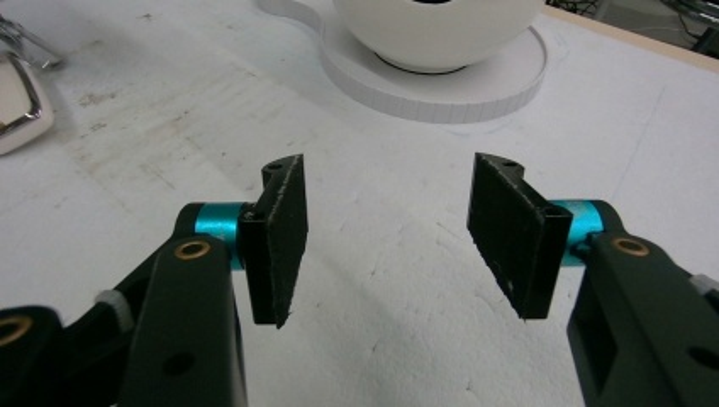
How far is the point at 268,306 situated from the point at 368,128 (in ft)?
0.525

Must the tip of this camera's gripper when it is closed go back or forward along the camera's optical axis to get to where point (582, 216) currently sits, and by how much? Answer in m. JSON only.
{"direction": "back", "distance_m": 0.030}

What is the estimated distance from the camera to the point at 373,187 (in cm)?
19.6

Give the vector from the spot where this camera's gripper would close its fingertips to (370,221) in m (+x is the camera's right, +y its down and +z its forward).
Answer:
(-0.003, 0.002, 0.069)

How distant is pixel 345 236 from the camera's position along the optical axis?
17.5 centimetres

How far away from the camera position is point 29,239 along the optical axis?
0.556 ft

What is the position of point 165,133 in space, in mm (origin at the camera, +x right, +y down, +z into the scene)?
(-115, -41, 218)

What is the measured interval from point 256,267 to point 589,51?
32.7cm

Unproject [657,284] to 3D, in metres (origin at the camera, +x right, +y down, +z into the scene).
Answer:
(0.051, 0.014, 0.062)

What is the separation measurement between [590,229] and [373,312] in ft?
0.306

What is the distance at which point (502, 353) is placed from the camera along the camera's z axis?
143 mm

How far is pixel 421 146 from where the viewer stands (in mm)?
217

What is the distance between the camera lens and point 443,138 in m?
0.222

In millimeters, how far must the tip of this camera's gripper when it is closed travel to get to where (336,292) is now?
58

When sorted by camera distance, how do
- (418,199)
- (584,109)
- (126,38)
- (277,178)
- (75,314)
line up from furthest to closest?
(126,38), (584,109), (418,199), (75,314), (277,178)

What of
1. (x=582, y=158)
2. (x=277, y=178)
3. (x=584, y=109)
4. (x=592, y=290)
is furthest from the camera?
(x=584, y=109)

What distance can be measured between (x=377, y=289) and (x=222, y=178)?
0.333ft

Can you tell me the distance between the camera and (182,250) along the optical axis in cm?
7.3

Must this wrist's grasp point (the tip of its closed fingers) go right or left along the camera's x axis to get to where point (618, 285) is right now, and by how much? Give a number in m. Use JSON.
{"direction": "right", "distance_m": 0.035}

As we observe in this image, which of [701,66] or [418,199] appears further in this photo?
[701,66]

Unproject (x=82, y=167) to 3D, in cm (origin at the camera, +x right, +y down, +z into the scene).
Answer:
(-15.1, -2.0, 19.9)

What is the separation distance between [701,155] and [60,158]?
371 millimetres

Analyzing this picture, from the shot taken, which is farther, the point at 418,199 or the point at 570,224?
the point at 418,199

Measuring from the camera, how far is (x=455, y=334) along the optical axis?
148 mm

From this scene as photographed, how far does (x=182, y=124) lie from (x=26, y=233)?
0.307ft

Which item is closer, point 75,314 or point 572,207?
point 572,207

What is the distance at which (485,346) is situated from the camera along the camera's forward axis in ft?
0.476
